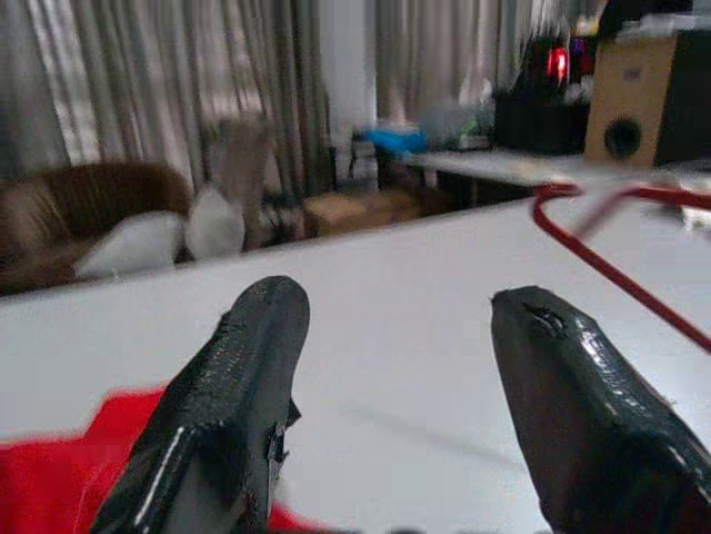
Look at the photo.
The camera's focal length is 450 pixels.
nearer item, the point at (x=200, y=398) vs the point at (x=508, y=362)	the point at (x=200, y=398)
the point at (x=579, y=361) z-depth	6.9 cm
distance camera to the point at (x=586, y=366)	6.8 cm
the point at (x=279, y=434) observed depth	7.8 cm
